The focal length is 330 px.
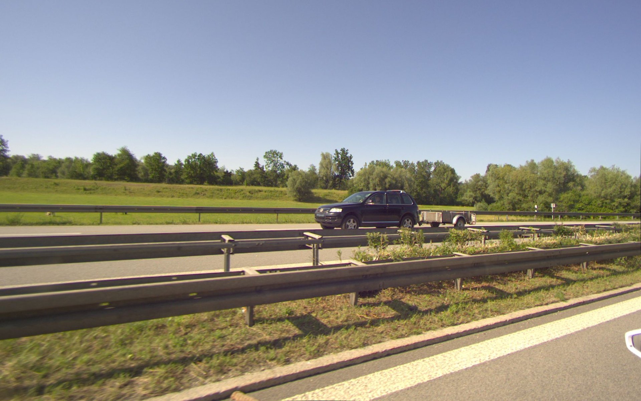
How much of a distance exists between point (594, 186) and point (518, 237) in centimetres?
9101

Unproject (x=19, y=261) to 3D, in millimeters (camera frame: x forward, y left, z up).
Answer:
(3624, 3342, -623)

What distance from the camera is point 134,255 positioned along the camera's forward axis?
13.6 feet

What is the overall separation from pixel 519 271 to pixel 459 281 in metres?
1.67

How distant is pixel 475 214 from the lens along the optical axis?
16.4 m

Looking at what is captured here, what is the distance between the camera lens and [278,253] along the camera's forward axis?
713cm

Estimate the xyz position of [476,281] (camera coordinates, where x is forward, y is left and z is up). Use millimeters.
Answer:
(5431, -2538, -1250)

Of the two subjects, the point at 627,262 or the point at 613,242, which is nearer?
the point at 613,242

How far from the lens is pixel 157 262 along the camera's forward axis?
5.89m

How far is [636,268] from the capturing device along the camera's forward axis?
7141 mm

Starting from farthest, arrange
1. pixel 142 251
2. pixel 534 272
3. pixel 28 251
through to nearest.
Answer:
pixel 534 272 > pixel 142 251 > pixel 28 251

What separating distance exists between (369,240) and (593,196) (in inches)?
3766

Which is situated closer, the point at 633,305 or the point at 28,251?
the point at 28,251

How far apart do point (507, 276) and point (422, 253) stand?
2005mm

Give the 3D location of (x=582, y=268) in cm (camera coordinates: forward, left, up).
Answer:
(673, -530, -129)

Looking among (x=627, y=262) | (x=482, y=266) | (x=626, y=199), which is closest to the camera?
(x=482, y=266)

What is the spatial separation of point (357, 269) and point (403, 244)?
2243 millimetres

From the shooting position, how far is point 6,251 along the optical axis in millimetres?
3227

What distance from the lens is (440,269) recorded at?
4452 mm

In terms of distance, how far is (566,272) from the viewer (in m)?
6.40

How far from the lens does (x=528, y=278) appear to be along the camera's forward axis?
579 cm

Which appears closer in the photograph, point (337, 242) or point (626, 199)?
point (337, 242)

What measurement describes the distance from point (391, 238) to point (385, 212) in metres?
8.48
